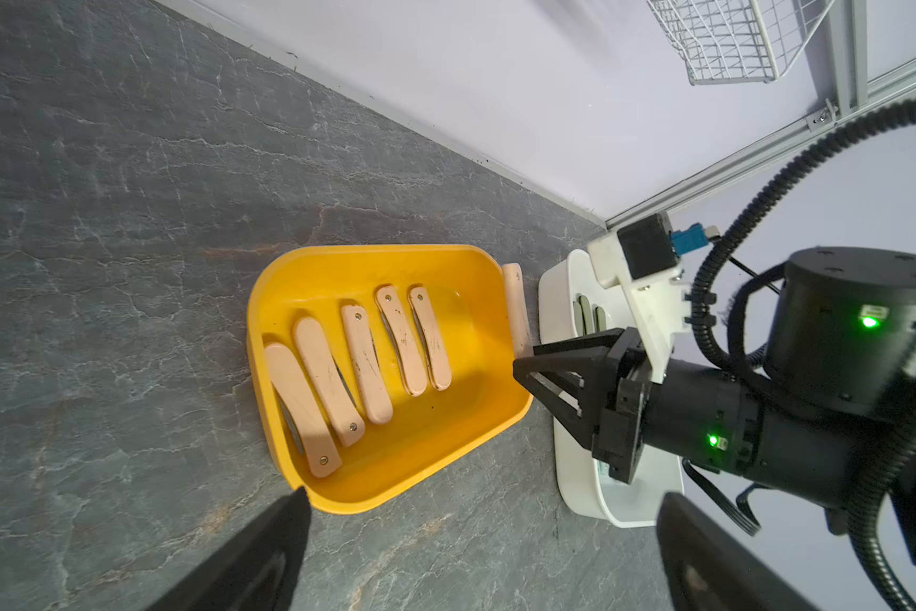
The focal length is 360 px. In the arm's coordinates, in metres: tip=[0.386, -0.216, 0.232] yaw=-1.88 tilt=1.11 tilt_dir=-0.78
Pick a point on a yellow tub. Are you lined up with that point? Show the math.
Yellow tub: at (317, 279)
Going straight down, the gripper lands at: (254, 508)
Gap right in the image ≈ 0.000 m
Gap up in the image ≈ 0.149 m
Image right, in the arm's axes = (cos(yaw), sin(yaw)) = (cos(-1.88), sin(-1.88)) = (-0.304, -0.953)
Image up, in the arm's axes = (-sin(yaw), cos(yaw)) = (0.953, -0.304)
Move = gap right × image right + gap up × image up = 0.000 × (-0.304, -0.953) + 0.149 × (0.953, -0.304) = (0.142, -0.045) m
Goal = tip + move = (0.386, -0.216) + (0.142, -0.045) = (0.528, -0.261) m
Distance to move = √(0.142² + (-0.045)²) = 0.149 m
Lined up (within 0.02 m)? 0.149 ≥ 0.02, so no
